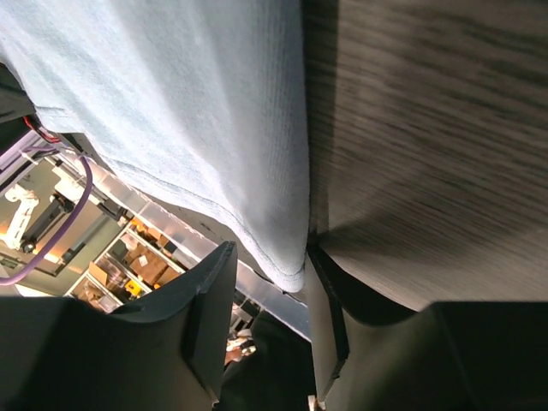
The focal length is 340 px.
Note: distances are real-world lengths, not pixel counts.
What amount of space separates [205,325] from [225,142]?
0.049 m

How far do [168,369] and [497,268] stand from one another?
74 millimetres

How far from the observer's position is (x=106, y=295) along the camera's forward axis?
12.097 feet

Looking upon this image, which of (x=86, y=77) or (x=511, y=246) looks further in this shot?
(x=86, y=77)

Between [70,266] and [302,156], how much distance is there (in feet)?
13.935

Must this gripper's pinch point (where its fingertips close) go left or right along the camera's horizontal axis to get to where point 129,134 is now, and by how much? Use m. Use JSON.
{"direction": "left", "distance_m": 0.062}

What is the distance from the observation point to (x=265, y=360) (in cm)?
89.4

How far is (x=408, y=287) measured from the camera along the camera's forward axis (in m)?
0.121

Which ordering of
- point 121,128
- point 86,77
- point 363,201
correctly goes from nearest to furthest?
point 363,201, point 86,77, point 121,128

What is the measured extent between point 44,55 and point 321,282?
135 millimetres

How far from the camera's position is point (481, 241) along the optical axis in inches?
2.85

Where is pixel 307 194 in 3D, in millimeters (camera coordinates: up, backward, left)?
(3, -102, -10)

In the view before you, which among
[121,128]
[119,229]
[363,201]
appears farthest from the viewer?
[119,229]

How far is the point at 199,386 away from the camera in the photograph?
80 mm

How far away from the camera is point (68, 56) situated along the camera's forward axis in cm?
11.9

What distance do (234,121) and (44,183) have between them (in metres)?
1.450

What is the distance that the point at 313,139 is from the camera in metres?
0.080

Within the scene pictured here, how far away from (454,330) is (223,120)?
0.231 ft

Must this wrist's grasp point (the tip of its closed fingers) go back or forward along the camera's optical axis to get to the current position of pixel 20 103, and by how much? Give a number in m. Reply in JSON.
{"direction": "forward", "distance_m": 0.083}

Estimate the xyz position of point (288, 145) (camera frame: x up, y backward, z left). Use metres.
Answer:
(0.014, -0.080, -0.003)

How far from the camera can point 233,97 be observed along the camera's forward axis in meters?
0.075

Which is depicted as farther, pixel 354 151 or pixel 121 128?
pixel 121 128

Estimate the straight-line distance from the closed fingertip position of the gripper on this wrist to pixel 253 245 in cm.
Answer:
0.7

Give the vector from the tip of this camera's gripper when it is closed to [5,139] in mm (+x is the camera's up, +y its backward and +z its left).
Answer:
(89, -208, 288)

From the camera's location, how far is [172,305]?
0.071 meters

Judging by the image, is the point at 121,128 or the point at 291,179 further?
the point at 121,128

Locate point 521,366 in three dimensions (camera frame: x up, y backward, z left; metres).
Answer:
(-0.015, -0.031, -0.023)
